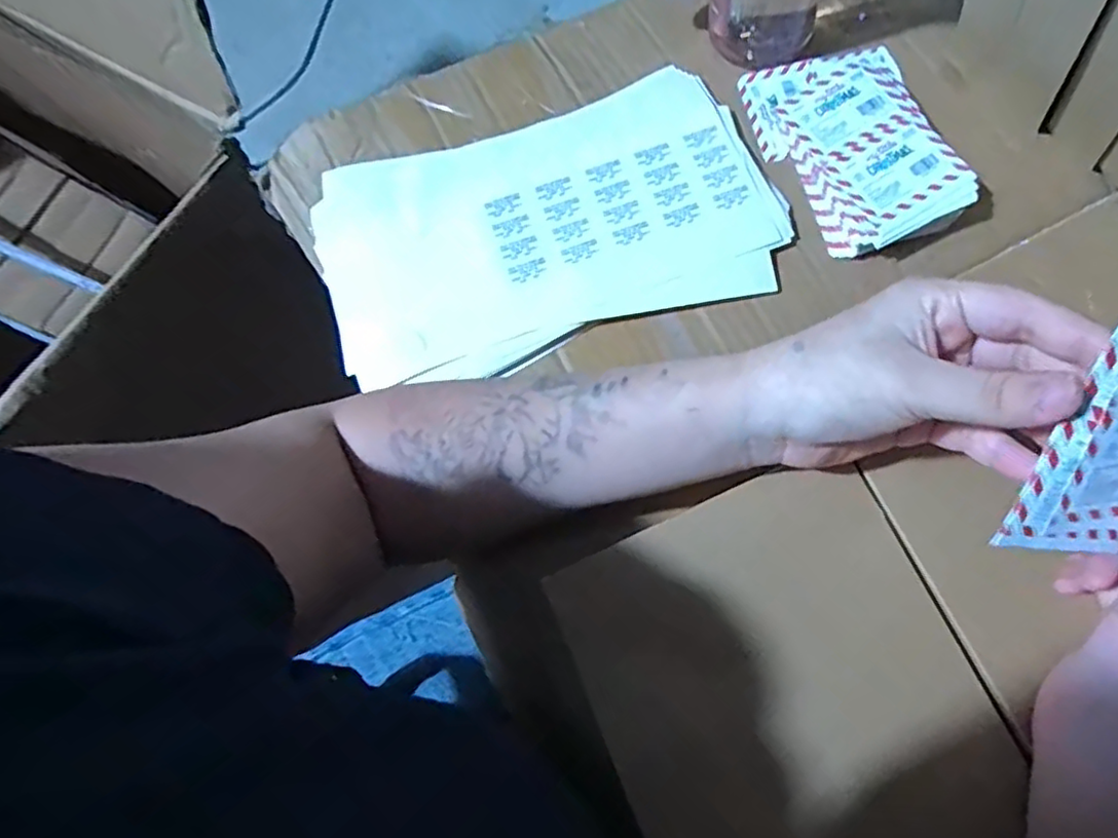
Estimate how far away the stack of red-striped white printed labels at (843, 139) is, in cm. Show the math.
Endpoints: (795, 61), (918, 237)
True span ≈ 13.4 cm
Apparent span = √((918 − 795)² + (237 − 61)²) = 215 px
Focal length ≈ 650 px
Distance from the camera = focal length × true span ÷ apparent span = 650 × 13.4 ÷ 215 = 40.5 cm
